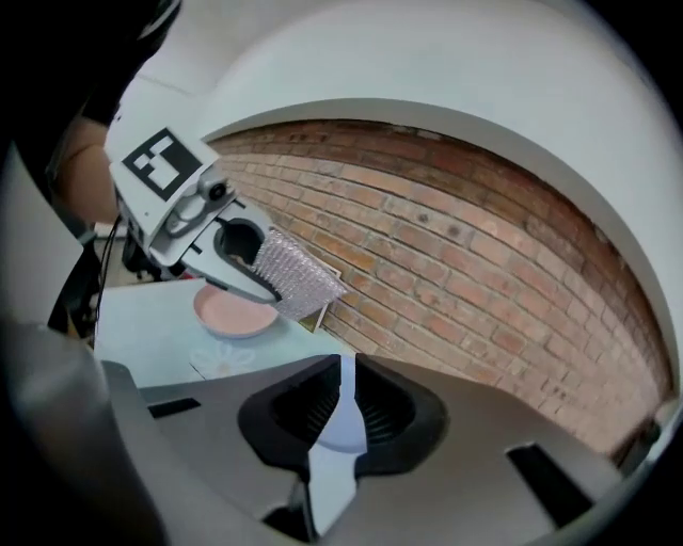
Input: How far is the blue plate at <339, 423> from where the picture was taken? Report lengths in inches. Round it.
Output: Approximately 10 inches
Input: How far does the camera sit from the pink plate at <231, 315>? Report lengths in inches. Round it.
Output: Approximately 16 inches
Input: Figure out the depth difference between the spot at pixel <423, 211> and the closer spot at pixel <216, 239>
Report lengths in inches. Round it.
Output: Approximately 10 inches
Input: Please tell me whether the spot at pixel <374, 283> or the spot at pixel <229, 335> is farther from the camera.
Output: The spot at pixel <374, 283>
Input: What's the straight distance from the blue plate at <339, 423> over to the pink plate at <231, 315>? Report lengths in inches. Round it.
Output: Approximately 16 inches
